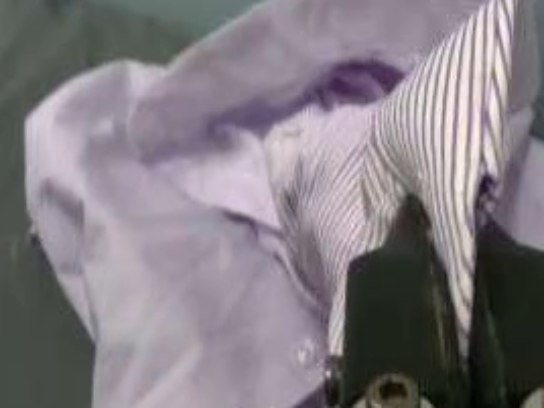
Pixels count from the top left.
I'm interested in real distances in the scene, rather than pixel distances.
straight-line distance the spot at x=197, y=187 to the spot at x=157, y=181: 2.2 centimeters
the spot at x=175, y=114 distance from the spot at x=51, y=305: 10.5 centimeters
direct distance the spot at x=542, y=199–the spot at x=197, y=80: 20.2 centimeters
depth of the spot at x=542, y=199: 35.8 centimeters
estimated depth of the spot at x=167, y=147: 40.0 centimeters
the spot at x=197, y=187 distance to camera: 38.6 centimeters
